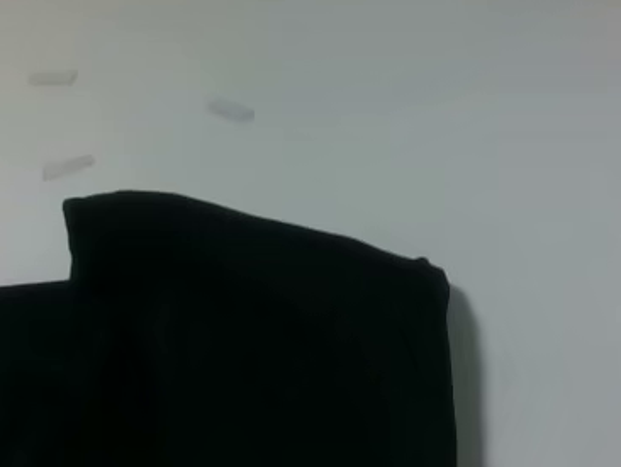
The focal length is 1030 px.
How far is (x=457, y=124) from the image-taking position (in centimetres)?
61.7

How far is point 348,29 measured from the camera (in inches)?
27.27

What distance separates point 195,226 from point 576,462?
0.665 feet

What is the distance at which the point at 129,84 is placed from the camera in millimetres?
677

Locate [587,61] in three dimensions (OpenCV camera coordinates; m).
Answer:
(0.170, -0.105, 0.644)

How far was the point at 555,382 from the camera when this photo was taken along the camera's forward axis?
1.584 ft

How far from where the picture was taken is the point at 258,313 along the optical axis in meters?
0.481

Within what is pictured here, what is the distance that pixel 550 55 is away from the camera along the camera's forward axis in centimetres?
65.1

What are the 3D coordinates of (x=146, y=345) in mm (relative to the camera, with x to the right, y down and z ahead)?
(-76, 52, 476)

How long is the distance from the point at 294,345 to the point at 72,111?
0.276 m

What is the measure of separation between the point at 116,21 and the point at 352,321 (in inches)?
13.82

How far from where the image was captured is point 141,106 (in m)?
0.660

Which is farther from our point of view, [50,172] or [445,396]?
[50,172]

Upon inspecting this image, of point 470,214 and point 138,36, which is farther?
point 138,36

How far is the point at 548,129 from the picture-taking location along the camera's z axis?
0.605 meters

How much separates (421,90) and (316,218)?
122mm

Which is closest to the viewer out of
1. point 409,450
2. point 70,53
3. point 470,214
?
point 409,450

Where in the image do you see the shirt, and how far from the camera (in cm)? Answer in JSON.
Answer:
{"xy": [162, 418], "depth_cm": 45.2}
